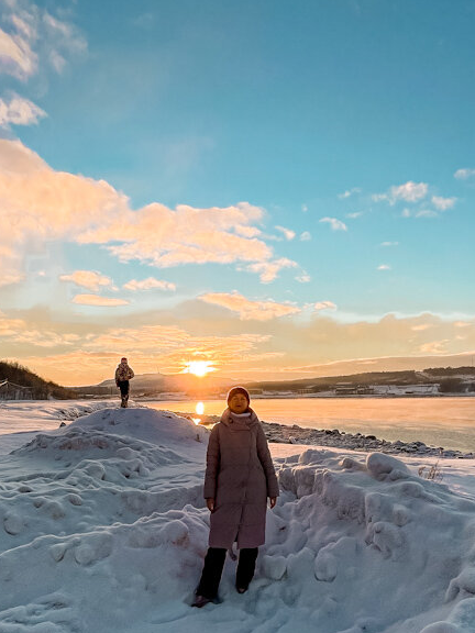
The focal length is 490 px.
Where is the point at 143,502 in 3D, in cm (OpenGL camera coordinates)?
(-114, -229, -574)

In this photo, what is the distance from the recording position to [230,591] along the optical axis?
13.3 feet

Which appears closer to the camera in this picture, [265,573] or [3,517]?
[265,573]

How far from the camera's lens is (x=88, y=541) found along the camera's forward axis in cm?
446

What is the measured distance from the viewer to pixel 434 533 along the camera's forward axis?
3.55 metres

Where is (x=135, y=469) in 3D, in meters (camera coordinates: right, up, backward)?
(-1.49, -2.30, -7.04)

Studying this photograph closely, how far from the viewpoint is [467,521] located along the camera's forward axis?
3523 mm

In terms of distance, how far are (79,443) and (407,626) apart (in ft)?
20.9

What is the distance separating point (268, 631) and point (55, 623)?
5.28 ft

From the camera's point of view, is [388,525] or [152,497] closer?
[388,525]

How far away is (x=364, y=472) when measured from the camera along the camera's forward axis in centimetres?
481

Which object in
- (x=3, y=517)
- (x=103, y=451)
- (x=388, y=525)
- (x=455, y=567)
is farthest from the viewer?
(x=103, y=451)

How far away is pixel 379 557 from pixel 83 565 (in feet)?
8.66

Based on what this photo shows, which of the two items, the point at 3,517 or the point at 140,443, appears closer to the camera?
the point at 3,517

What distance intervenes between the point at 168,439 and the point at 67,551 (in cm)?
490

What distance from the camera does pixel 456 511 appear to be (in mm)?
3750

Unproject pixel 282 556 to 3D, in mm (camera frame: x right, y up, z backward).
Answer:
(415, -2286, -4313)

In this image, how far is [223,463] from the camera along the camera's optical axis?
14.7ft

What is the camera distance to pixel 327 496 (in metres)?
4.70

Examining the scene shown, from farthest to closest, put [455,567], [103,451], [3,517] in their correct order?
1. [103,451]
2. [3,517]
3. [455,567]

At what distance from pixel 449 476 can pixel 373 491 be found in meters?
4.12

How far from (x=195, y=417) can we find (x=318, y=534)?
62.5ft

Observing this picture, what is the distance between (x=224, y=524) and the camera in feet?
13.8
